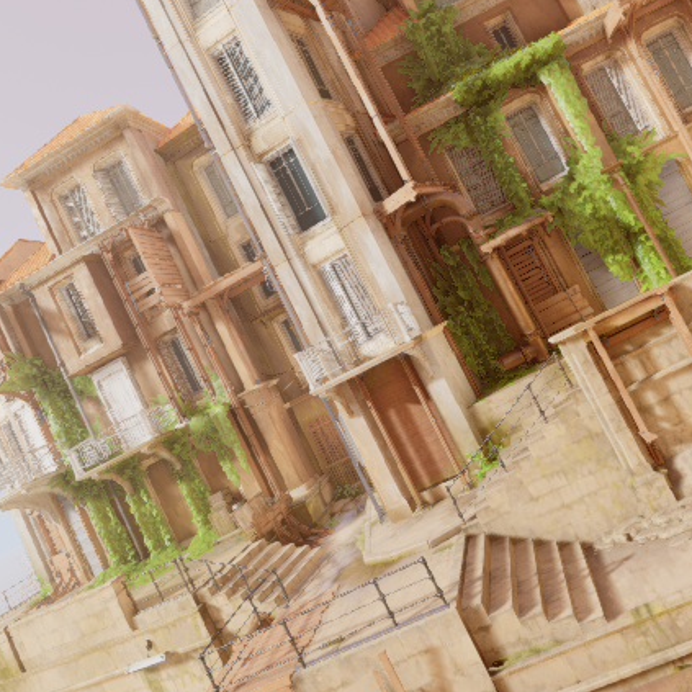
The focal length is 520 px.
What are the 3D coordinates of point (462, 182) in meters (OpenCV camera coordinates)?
(3.95, -5.56, 16.93)

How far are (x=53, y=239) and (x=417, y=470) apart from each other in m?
17.8

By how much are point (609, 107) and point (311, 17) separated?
10492 mm

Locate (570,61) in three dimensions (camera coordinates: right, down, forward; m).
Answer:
(7.25, -9.25, 15.45)

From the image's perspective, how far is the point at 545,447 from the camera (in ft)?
39.2

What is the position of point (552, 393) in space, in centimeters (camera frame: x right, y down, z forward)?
(554, 125, 1357)

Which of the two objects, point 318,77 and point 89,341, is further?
point 89,341

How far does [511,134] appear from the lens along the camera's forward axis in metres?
16.4

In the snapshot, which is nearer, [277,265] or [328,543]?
[277,265]

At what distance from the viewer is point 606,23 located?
14920 mm

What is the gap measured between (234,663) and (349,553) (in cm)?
448

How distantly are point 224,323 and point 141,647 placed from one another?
1056cm

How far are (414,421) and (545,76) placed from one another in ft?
38.5

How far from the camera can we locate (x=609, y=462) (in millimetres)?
11557

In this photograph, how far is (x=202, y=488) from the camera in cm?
2187

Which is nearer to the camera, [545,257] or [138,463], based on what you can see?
[545,257]

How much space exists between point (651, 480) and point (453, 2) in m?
18.4

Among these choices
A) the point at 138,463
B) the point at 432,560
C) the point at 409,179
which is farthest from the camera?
the point at 138,463

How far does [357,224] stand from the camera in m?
15.2

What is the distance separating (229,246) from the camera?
2297 centimetres

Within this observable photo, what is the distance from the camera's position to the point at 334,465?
867 inches

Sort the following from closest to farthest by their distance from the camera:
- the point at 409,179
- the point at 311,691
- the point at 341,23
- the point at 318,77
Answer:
1. the point at 311,691
2. the point at 409,179
3. the point at 318,77
4. the point at 341,23

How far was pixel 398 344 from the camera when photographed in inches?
602
